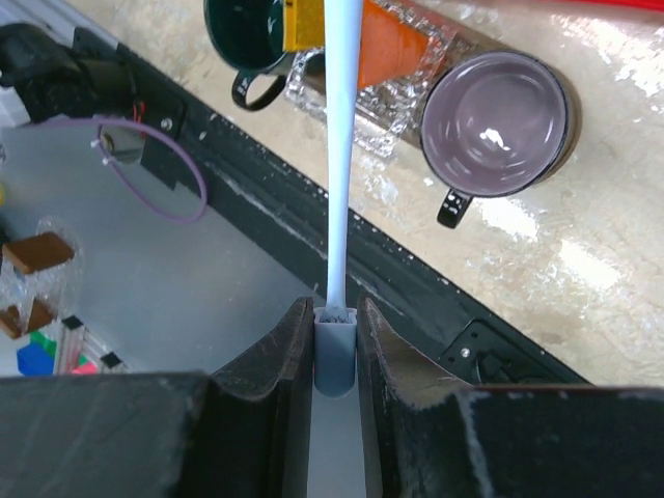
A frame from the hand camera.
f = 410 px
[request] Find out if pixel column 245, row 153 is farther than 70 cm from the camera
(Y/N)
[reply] N.
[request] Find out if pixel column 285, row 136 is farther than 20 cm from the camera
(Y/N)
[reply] Y.
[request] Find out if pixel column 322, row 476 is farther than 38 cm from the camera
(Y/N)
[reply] Y.
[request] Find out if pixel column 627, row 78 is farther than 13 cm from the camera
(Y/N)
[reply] Y.
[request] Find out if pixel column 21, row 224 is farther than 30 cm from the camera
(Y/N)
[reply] Y.
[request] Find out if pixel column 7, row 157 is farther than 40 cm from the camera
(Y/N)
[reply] Y.
